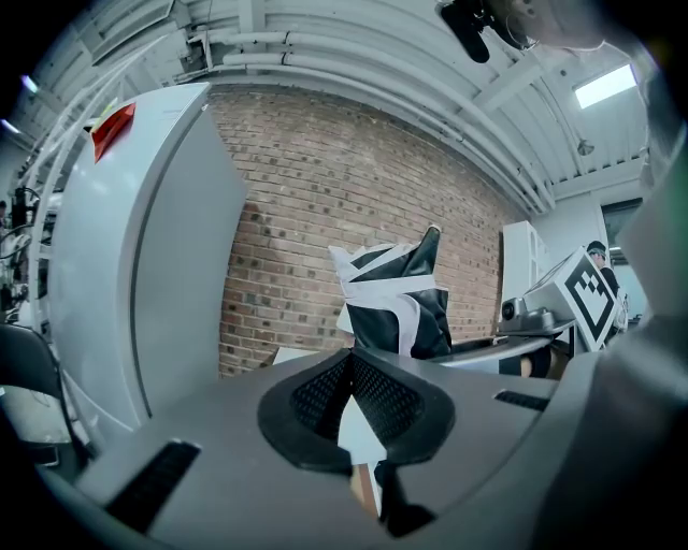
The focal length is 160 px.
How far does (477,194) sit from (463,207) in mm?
336

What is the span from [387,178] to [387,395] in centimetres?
112.5

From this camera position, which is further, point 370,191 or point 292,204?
point 370,191

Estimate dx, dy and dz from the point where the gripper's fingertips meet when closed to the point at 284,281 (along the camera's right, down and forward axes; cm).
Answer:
(-30.5, 0.3, 67.3)

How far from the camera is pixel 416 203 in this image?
3.262 feet

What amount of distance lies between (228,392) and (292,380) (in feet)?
0.094

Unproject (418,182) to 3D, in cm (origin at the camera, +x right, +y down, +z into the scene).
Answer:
(52.9, -62.9, 101.1)

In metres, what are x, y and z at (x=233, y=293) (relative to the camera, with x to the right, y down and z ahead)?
(-0.548, 0.116, 0.718)

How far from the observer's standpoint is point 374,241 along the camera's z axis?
0.908 m

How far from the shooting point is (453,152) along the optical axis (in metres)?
1.150

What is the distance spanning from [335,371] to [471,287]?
1452 millimetres

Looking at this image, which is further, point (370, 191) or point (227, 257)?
point (370, 191)

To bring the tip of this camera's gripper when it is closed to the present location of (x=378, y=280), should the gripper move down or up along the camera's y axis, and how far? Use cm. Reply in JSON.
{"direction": "up", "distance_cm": 4.6}

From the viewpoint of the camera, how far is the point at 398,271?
0.352 ft

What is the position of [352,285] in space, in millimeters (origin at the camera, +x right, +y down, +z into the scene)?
(6, 10, 116)

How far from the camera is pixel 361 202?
0.896 m

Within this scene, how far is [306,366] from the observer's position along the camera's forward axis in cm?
7.9

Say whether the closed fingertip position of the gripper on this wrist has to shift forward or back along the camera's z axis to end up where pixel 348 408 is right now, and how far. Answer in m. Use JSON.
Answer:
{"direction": "forward", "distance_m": 0.311}

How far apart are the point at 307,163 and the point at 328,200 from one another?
0.260 m

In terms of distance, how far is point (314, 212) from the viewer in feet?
2.724

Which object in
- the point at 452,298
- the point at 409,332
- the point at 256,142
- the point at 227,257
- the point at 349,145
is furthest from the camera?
the point at 452,298

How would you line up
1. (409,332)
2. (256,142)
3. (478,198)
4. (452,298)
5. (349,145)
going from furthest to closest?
(478,198)
(452,298)
(349,145)
(256,142)
(409,332)

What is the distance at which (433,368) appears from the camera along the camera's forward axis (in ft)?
0.236

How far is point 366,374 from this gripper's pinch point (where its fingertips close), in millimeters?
25

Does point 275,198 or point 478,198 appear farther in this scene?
point 478,198

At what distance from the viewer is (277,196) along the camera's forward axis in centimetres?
78.5

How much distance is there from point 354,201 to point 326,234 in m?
0.260
